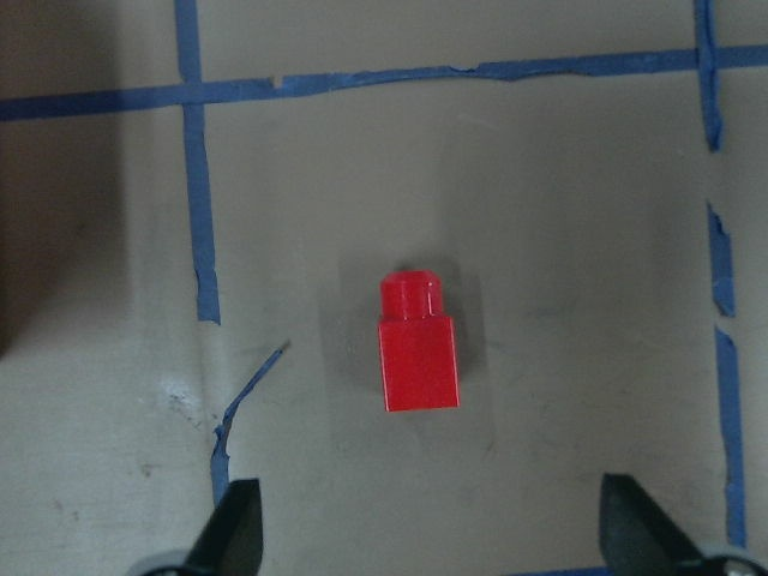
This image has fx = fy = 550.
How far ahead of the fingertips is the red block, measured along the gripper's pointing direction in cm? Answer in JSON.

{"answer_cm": 7.1}

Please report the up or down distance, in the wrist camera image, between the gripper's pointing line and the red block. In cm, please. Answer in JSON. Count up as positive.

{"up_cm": 2.9}

